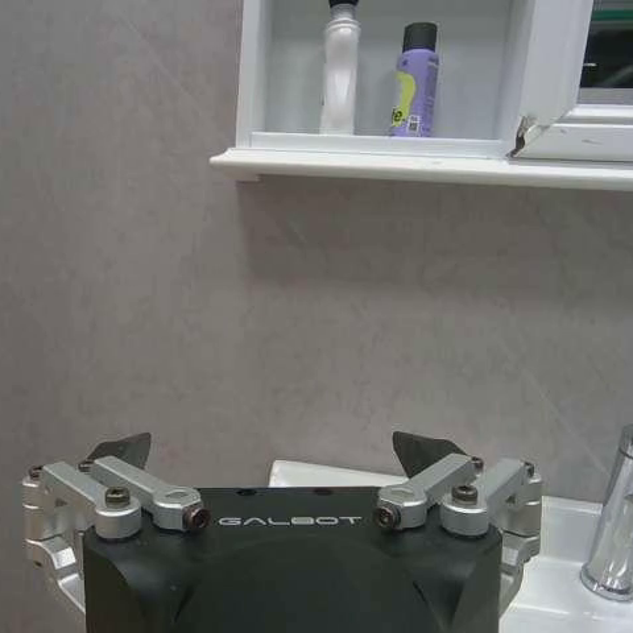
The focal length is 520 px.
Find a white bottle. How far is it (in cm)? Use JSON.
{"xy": [344, 29], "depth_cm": 53.7}
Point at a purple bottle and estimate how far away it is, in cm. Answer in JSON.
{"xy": [412, 119], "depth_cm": 54.1}
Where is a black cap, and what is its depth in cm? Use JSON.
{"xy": [421, 33], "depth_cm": 53.1}
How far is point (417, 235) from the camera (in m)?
0.618
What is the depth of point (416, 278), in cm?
62.7
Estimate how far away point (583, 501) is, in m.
0.629
